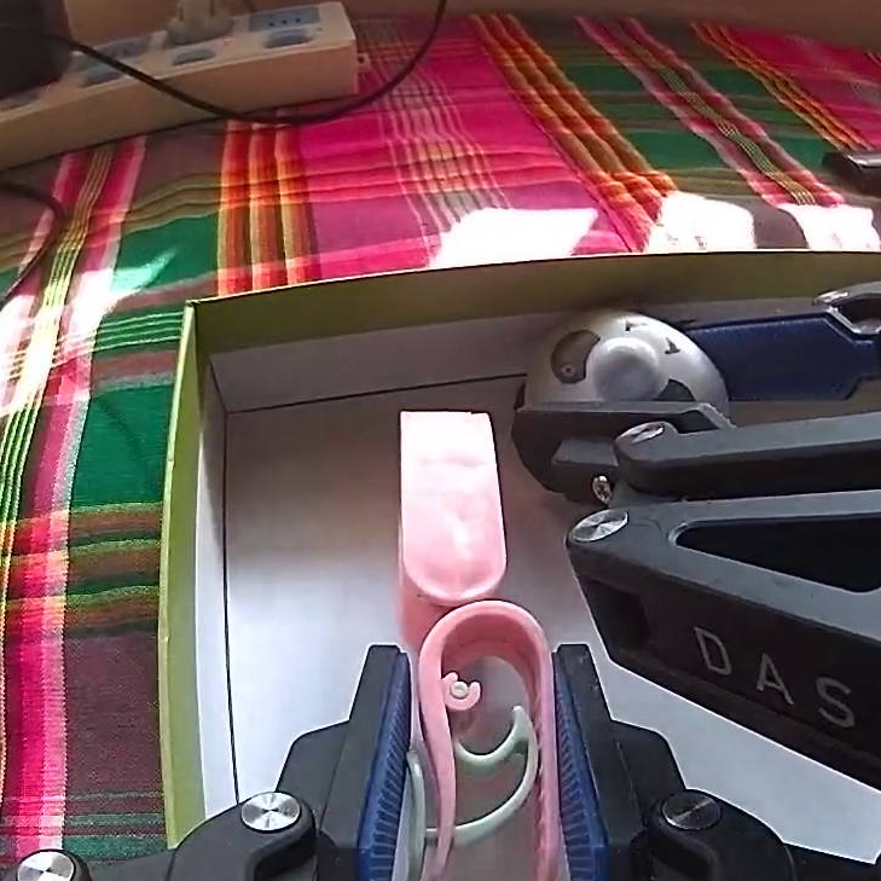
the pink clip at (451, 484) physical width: 1.8 cm
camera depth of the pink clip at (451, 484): 13.1 cm
